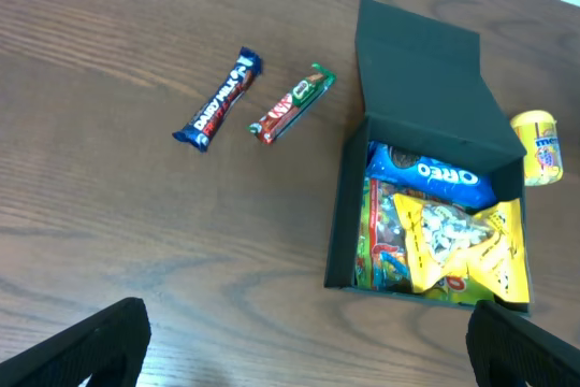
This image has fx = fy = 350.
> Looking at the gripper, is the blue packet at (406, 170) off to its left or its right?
Right.
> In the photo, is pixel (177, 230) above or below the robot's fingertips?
Above.
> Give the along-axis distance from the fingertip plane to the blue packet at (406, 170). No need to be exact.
30 cm.
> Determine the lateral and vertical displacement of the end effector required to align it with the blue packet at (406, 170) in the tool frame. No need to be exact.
Right by 12 cm, down by 8 cm.
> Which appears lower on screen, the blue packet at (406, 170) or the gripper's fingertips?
The gripper's fingertips.
